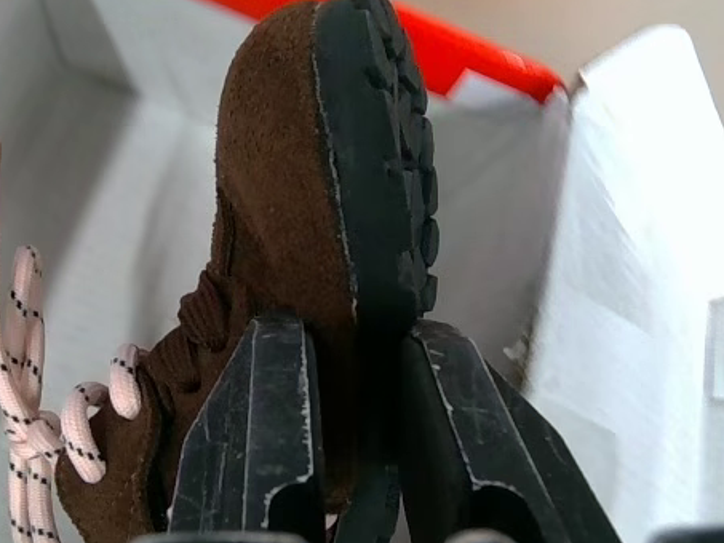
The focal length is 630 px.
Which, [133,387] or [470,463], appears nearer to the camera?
[470,463]

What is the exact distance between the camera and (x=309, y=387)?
0.073m

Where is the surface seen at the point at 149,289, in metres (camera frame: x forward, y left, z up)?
(0.214, 0.074, -0.006)

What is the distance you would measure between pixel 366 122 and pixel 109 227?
15.0 centimetres

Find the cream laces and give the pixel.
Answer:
(23,401)

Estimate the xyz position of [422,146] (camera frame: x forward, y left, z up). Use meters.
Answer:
(0.107, -0.010, 0.021)

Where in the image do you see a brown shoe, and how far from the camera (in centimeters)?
(309, 225), 9.3 centimeters

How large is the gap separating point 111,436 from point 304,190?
61mm

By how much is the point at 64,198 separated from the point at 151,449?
0.138 meters

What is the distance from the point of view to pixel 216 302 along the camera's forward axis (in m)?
0.107

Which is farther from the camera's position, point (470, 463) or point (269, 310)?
point (269, 310)

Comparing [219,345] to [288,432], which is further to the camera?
[219,345]

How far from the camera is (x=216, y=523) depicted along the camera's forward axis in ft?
0.191

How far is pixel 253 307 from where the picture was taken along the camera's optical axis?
102 millimetres

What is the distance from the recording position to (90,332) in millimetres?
202

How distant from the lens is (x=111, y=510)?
109 mm

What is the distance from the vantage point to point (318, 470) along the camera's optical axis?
6.2cm

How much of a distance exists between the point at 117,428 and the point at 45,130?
146 mm

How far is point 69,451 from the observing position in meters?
0.115
